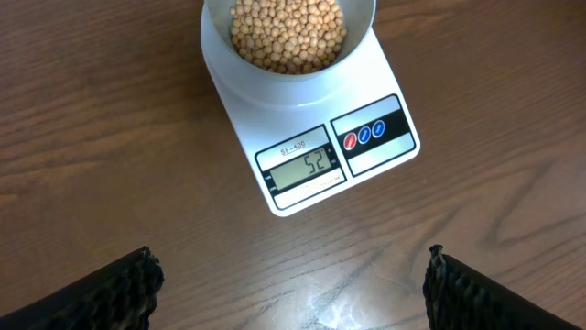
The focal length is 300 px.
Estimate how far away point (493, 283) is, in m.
0.07
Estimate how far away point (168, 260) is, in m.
0.26
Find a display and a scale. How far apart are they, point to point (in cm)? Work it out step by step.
Display: at (309, 164), depth ≈ 26.3 cm
Scale: at (324, 127), depth ≈ 26.4 cm
Difference across the image ≈ 3.5 cm
Depth difference = 26.4 - 26.3 = 0.1 cm
Straight-line distance = sqrt(difference across the image^2 + depth difference^2) = sqrt(3.5^2 + 0.1^2) = 3.5 cm
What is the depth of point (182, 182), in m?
0.27
